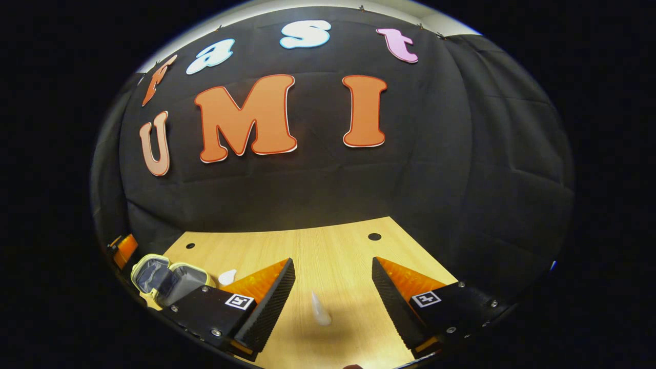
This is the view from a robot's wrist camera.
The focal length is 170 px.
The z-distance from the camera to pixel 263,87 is 40 centimeters.
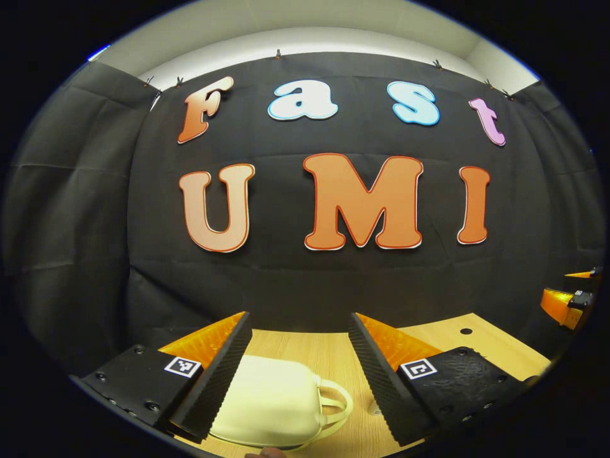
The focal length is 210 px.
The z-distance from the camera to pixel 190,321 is 77 centimeters.
